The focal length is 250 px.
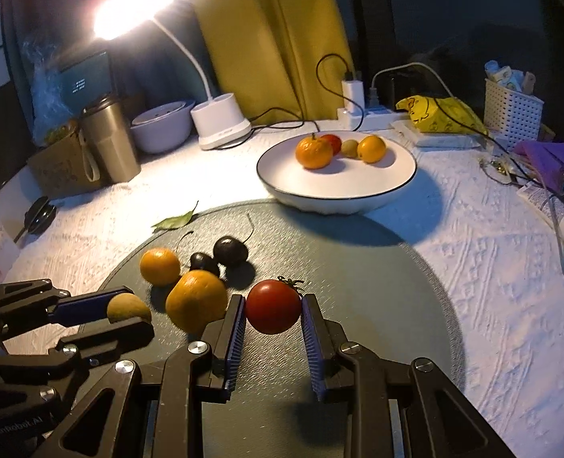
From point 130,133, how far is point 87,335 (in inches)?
15.94

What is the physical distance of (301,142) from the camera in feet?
0.93

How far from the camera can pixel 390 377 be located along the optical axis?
0.205 ft

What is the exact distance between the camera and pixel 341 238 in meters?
0.21

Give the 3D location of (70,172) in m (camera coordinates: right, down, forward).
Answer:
(-0.423, -0.118, 0.352)

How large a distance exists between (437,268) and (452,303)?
0.113 ft

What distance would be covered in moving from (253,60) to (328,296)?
42.3 centimetres

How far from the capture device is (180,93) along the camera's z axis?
1.531ft

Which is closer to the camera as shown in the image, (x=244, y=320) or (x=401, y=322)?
(x=244, y=320)

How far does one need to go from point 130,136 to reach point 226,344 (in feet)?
1.42

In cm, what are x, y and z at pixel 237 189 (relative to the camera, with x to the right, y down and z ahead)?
(-5.4, -4.9, 29.9)

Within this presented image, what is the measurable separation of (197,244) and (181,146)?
1.064ft

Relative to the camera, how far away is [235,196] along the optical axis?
11.30 inches

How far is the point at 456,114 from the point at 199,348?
0.42 meters

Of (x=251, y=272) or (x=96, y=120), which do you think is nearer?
(x=251, y=272)

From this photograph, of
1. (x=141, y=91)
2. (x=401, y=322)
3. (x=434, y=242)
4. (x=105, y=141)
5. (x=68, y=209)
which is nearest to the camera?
(x=401, y=322)

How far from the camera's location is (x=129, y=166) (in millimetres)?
378

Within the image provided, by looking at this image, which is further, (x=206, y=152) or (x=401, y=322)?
(x=206, y=152)

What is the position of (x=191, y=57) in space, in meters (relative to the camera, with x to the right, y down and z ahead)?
(-0.157, -0.306, 0.338)

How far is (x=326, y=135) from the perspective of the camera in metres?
0.31

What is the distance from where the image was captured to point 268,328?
0.11 m

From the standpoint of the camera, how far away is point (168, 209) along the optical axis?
292 millimetres

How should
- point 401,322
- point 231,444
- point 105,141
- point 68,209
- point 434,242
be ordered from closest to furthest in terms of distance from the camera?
point 231,444, point 401,322, point 434,242, point 105,141, point 68,209
